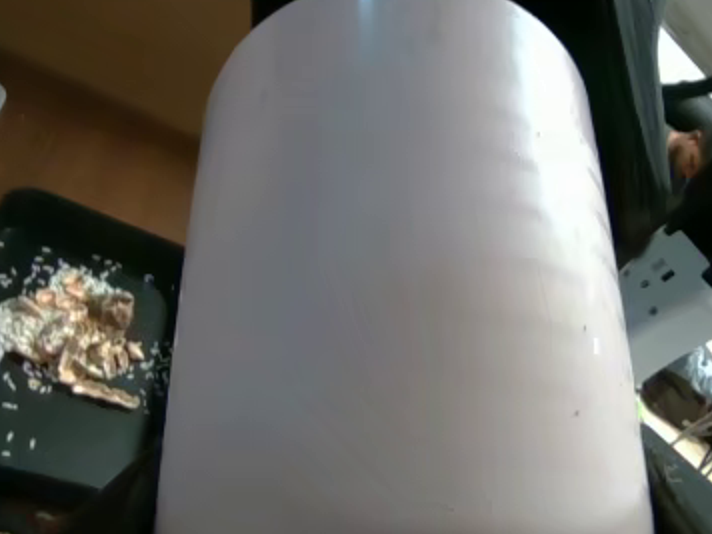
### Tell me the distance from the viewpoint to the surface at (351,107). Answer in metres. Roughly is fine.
0.08

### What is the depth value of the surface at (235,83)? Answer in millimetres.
97

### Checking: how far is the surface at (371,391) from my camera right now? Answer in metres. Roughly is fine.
0.07

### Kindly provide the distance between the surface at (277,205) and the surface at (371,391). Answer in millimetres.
26

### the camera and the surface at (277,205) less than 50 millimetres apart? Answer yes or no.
no

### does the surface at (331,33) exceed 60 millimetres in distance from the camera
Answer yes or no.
yes

